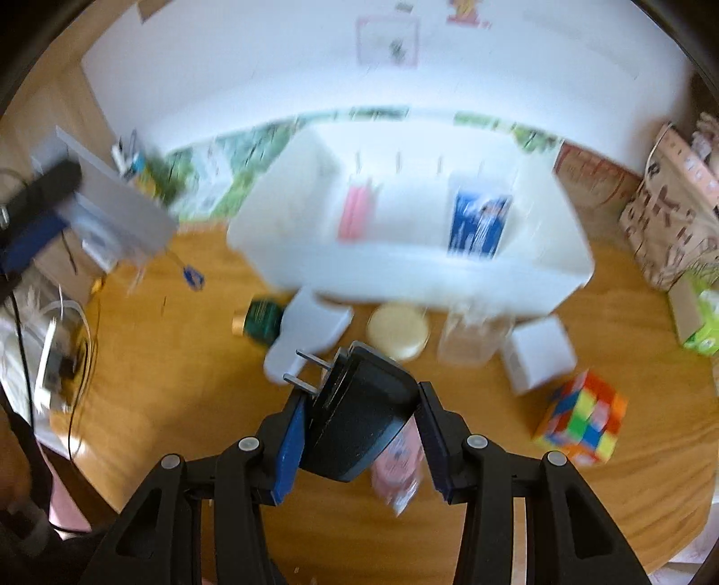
how far away is the spot at pixel [163, 388] from the camera in this shot
Tell me briefly.

Roughly 0.243 meters.

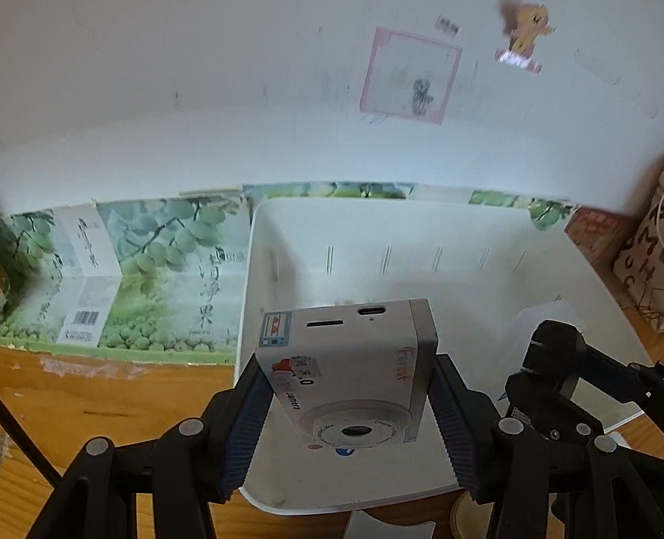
how far away is the spot at pixel [325, 389] from the camera in this shot
Tell me briefly.

Roughly 0.108 meters.

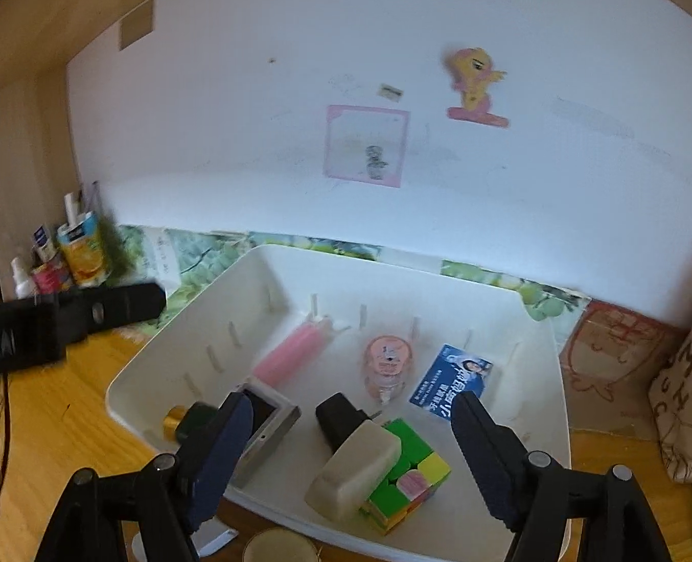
how far away is the spot at pixel [485, 525] from the camera in this shot
Tell me briefly.

Roughly 0.166 meters.

